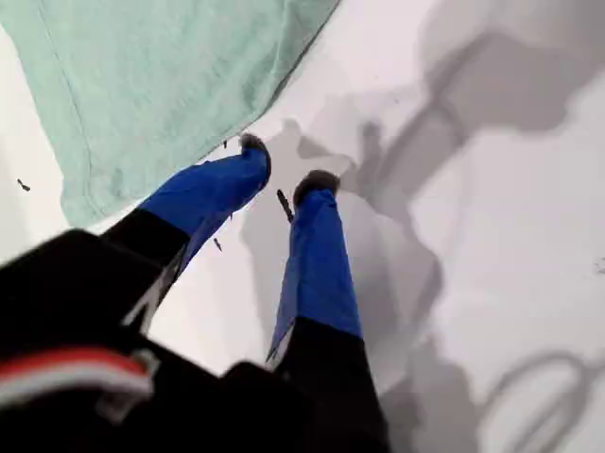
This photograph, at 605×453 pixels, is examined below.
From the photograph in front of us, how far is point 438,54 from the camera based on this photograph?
0.550 ft

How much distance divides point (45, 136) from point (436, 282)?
0.228 m

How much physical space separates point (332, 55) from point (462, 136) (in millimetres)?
60

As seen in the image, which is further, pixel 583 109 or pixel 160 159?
pixel 160 159

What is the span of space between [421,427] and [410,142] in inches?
4.79

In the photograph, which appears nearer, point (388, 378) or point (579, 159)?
point (579, 159)

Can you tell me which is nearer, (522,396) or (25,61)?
(522,396)

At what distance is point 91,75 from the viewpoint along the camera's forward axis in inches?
9.54

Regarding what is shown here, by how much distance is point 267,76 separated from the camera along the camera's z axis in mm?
198

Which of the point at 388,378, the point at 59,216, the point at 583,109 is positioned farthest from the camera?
the point at 59,216

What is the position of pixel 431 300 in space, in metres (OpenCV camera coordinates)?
(0.053, 0.030, 0.187)

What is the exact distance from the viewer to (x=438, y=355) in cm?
19.1

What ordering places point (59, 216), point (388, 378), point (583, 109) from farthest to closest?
1. point (59, 216)
2. point (388, 378)
3. point (583, 109)

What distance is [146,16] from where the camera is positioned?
0.721 feet

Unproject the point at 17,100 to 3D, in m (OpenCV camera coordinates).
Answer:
(-0.163, -0.073, 0.271)

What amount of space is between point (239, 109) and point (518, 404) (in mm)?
167

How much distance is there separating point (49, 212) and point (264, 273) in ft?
0.488

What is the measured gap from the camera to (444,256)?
18.1 centimetres

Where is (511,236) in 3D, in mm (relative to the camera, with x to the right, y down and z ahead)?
(77, 4, 169)

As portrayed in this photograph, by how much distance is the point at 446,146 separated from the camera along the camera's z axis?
0.173 m

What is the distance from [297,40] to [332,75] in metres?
0.021

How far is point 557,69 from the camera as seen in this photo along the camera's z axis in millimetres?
153

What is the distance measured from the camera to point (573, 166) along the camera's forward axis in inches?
6.15
